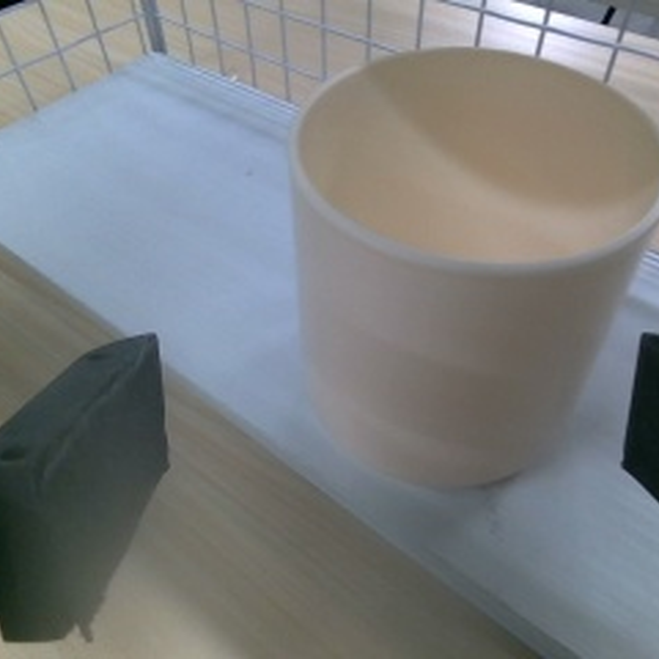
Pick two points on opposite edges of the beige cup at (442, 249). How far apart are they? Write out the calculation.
Actual size ≈ 11.2 cm
Edges: (352, 448), (530, 58)
Size in the image = √((530 − 352)² + (448 − 58)²) = 429 px
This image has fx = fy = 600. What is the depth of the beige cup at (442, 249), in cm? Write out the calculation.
Depth = focal length × actual size / size in the image = 600 × 11.2 / 429 = 15.7 cm
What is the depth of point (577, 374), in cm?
14.4
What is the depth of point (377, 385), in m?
0.141
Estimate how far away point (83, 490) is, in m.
0.072
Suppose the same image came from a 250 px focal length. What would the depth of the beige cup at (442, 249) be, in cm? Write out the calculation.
Depth = focal length × actual size / size in the image = 250 × 11.2 / 429 = 6.5 cm
